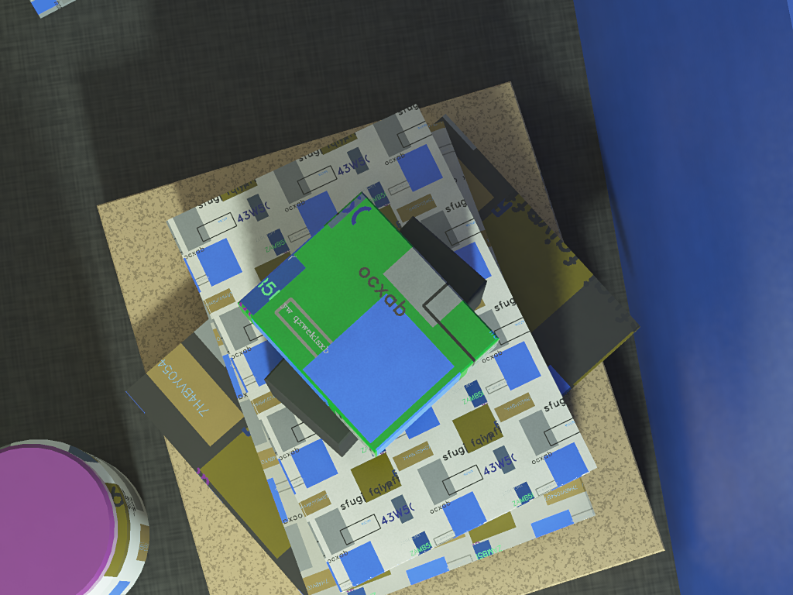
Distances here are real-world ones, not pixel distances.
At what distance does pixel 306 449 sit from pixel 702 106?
260 mm

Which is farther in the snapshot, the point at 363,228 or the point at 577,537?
the point at 577,537

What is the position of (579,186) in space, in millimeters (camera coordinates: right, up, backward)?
(100, 61, -1030)

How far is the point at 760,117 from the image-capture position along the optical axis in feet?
2.135

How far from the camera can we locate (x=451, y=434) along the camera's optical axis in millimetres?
887

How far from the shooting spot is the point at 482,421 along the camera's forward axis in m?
0.888

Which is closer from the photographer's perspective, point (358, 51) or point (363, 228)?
point (363, 228)

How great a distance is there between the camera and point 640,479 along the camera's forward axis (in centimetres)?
96.1

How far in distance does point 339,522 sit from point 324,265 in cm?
14.2

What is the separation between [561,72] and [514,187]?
0.091 meters

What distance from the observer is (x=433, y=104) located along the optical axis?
3.254 ft

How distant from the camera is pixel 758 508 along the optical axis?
759mm

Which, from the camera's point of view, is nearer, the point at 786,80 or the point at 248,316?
the point at 786,80

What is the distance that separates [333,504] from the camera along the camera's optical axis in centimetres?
88.2

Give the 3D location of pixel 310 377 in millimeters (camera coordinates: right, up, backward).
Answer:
(-36, -34, -795)

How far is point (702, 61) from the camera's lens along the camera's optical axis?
0.733m

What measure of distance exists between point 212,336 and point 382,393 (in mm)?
185
